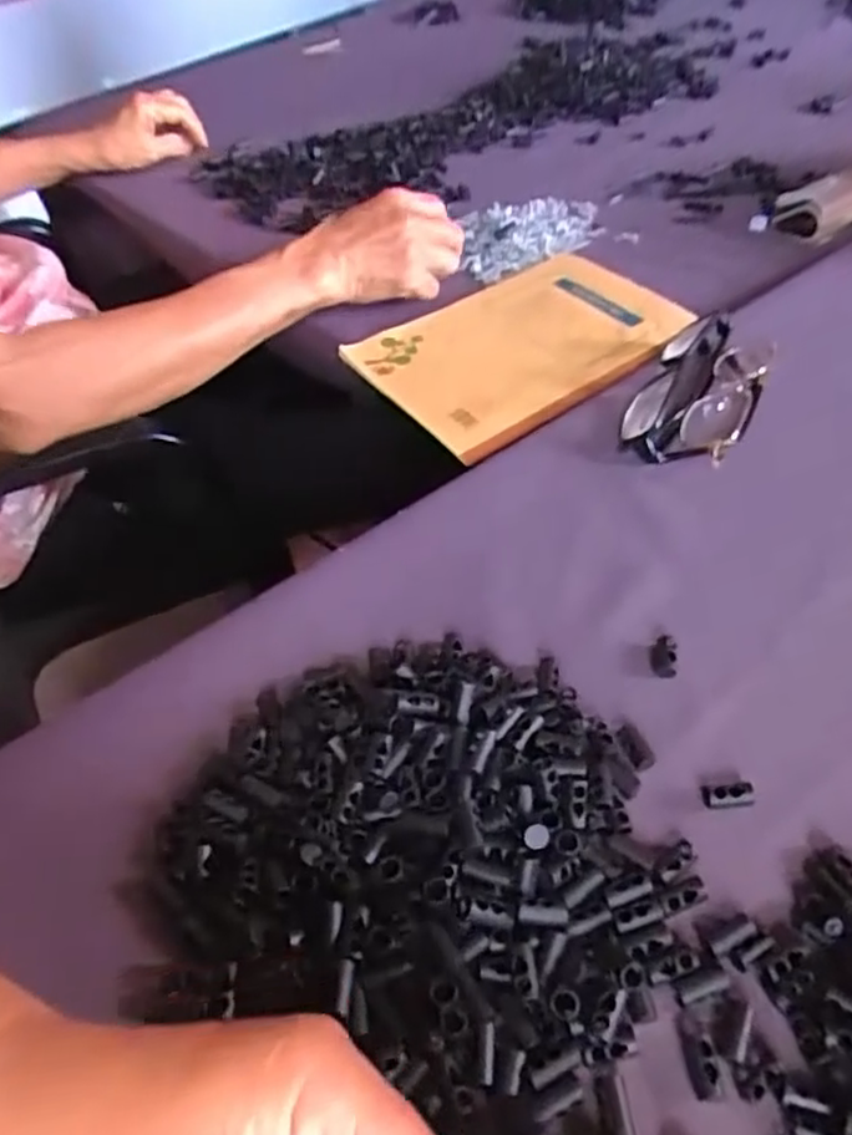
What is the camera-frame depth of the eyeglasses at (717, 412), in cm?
47.9
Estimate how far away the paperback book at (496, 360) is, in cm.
56.2
